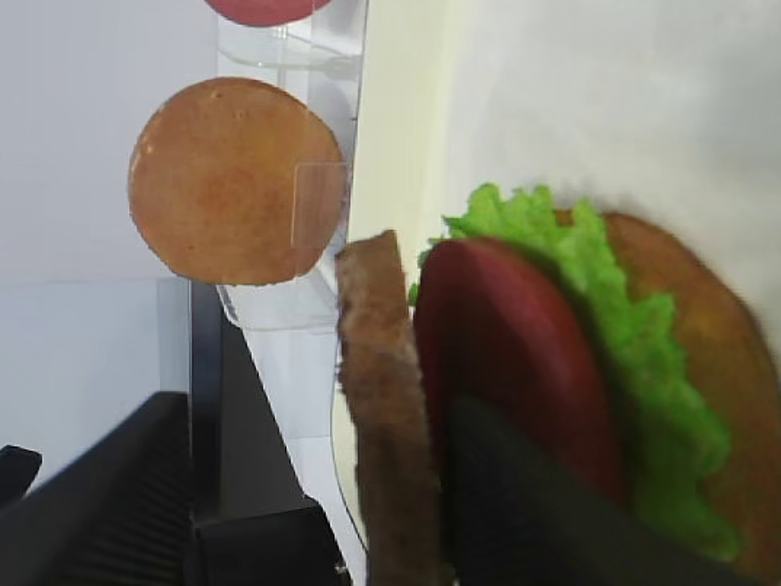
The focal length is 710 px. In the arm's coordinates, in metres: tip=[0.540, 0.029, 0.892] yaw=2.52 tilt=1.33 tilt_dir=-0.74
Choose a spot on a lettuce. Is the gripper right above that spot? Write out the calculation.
Lettuce: at (677, 441)
Where the gripper would land: (555, 405)
Gap right in the image ≈ 0.021 m
Gap up in the image ≈ 0.003 m
Image right, in the arm's axes = (cos(yaw), sin(yaw)) = (cos(2.52), sin(2.52)) = (-0.813, 0.582)
Image up, in the arm's axes = (-sin(yaw), cos(yaw)) = (-0.582, -0.813)
Move = gap right × image right + gap up × image up = 0.021 × (-0.813, 0.582) + 0.003 × (-0.582, -0.813) = (-0.019, 0.010) m
Target = tip + move = (0.540, 0.029) + (-0.019, 0.010) = (0.521, 0.039) m
Distance to move = √((-0.019)² + 0.010²) = 0.021 m
Lined up (within 0.02 m)? 0.021 ≥ 0.02, so no
